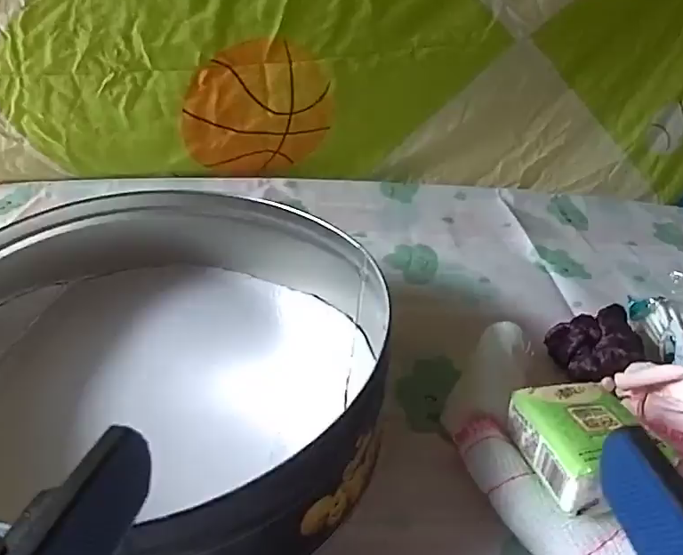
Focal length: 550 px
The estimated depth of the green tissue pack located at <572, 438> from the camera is 0.190 m.
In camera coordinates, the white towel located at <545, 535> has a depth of 0.188 m.
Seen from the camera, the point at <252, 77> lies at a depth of 0.470 m.
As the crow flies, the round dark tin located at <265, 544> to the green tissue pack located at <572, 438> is 0.122 m.
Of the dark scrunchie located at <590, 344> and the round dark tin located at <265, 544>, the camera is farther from the dark scrunchie.
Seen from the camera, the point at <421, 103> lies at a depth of 0.506 m.
